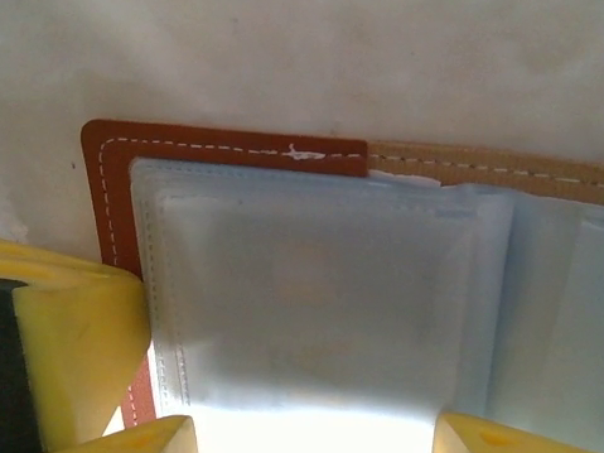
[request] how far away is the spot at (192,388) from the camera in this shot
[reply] Roughly 106 mm from the viewpoint.
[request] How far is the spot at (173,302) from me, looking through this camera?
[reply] 101 mm from the camera.
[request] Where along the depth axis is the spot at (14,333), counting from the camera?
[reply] Maybe 70 mm.
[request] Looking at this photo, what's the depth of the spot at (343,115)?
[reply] Looks like 87 mm.
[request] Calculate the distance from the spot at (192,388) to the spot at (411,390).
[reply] Looks like 47 mm.
